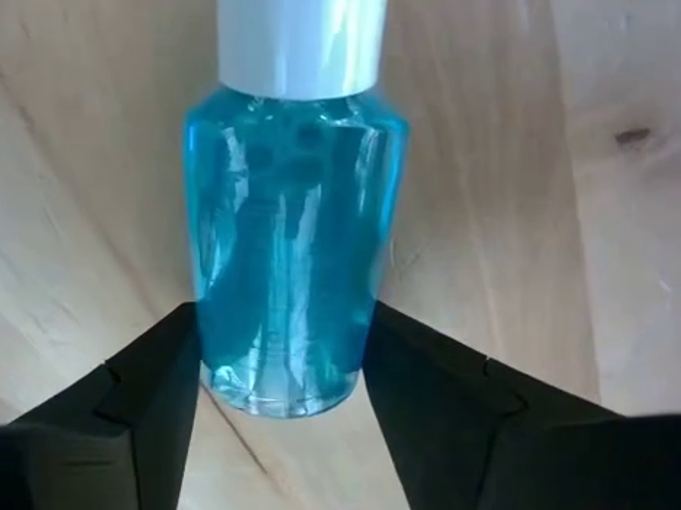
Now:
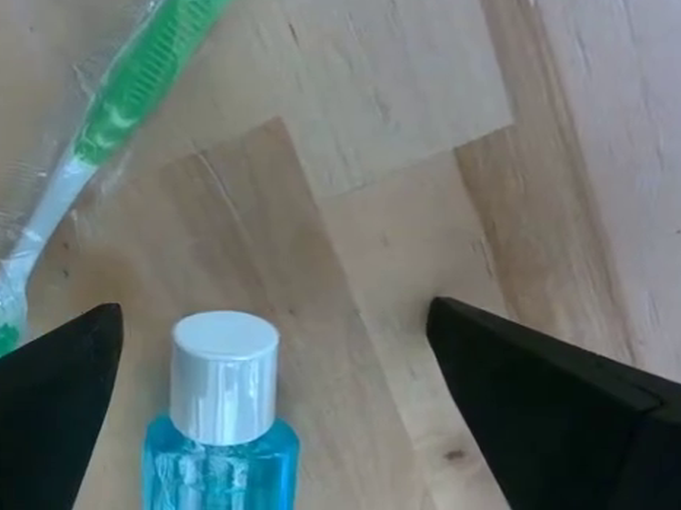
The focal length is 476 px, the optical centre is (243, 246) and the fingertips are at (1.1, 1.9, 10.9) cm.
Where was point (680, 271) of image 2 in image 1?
out of view
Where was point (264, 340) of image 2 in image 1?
out of view
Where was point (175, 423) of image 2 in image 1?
[230, 84]
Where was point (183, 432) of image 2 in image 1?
[242, 90]
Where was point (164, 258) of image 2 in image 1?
out of view
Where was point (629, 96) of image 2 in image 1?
out of view
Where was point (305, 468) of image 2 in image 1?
[407, 165]
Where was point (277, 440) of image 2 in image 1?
[382, 109]
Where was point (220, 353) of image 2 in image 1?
out of view
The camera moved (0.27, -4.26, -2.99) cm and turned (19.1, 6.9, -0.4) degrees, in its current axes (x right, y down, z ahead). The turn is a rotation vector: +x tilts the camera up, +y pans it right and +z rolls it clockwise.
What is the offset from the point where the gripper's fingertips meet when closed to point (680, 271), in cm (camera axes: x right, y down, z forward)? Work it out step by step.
Same point in image 1: out of view, so can't triangulate
Depth by eye ≈ 10.3 cm
Right of the camera ≈ 9.6 cm
Down from the camera ≈ 0.6 cm
Offset = (right, down, depth) - fingertips = (9.6, 0.6, 10.3) - (1.1, 1.9, 10.9) = (8.5, -1.3, -0.6) cm
Between the fingers? no
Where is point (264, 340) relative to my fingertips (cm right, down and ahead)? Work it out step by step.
Same point in image 1: out of view, so can't triangulate
Depth by eye ≈ 10.2 cm
Right of the camera = (x - centre x) · depth / focal length = (264 - 243) · 10.2 / 476 = 0.4 cm
Down from the camera = (y - centre y) · depth / focal length = (340 - 246) · 10.2 / 476 = 2.0 cm
Offset = (right, down, depth) - fingertips = (0.4, 2.0, 10.2) - (1.1, 1.9, 10.9) = (-0.7, 0.1, -0.7) cm
Between the fingers? yes
